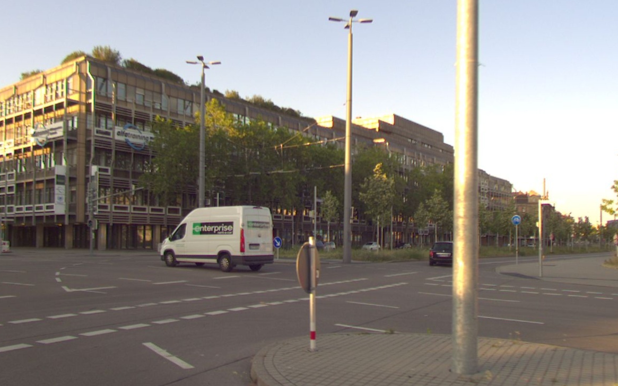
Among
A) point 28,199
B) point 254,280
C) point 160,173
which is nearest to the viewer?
point 254,280

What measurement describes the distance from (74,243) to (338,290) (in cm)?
6214

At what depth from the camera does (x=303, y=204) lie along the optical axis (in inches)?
2999

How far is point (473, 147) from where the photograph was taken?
17.2 feet

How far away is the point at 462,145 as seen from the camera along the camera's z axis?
5.28 metres

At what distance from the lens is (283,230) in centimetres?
2235

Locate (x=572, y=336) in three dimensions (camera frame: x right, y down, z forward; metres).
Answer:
(4.41, 2.36, 8.92)

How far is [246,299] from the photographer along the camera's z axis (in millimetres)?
13612

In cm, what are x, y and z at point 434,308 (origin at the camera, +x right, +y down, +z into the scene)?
(301, 271, 1266)

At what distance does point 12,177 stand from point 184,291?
194 feet

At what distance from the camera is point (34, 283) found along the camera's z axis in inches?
628

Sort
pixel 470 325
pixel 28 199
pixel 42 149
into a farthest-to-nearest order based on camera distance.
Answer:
pixel 28 199 → pixel 42 149 → pixel 470 325

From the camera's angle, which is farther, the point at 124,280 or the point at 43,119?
the point at 43,119

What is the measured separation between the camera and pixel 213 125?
200 feet

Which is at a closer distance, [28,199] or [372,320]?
[372,320]

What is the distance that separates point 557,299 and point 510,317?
5.44 metres

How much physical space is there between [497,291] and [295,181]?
45821mm

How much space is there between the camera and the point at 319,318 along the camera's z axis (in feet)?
34.4

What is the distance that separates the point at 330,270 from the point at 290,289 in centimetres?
1042

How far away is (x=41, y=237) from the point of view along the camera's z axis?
6844 centimetres

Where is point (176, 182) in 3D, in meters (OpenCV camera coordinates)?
(-14.29, -1.12, 56.68)

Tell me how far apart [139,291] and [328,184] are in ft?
198
